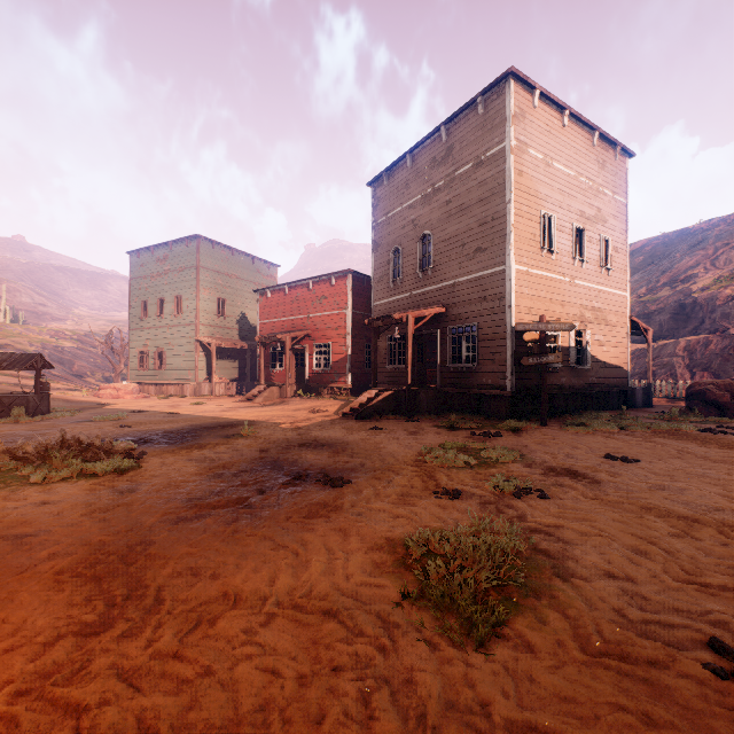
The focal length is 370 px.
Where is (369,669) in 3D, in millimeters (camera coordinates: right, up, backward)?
(16, -1694, -2057)

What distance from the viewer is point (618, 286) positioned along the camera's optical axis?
50.8 ft

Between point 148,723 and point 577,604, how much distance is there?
106 inches

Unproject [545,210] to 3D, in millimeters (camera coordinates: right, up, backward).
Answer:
(6173, 5419, -12703)

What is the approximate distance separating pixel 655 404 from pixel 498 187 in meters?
14.0

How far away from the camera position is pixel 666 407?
16281mm

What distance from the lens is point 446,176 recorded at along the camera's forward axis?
14.1 metres

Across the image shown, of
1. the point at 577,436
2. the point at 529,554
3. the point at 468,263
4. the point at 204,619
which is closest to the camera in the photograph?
the point at 204,619

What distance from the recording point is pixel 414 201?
1573 cm

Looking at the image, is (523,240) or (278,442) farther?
(523,240)

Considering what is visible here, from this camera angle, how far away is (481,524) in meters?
3.79

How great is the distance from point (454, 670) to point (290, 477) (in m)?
4.16

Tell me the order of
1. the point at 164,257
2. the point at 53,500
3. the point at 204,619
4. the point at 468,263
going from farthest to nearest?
the point at 164,257 > the point at 468,263 > the point at 53,500 > the point at 204,619

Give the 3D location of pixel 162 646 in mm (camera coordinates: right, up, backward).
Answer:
(-1232, -1681, -2209)

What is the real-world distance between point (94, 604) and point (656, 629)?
3.86 m

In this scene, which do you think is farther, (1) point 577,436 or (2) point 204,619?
(1) point 577,436

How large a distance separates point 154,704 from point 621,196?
2036 centimetres

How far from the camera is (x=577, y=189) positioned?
1384 centimetres

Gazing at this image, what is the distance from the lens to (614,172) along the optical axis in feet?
50.5

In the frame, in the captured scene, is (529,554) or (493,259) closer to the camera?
(529,554)

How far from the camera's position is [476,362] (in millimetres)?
12734

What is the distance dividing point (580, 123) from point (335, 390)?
15313 millimetres

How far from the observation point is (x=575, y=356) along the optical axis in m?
13.5
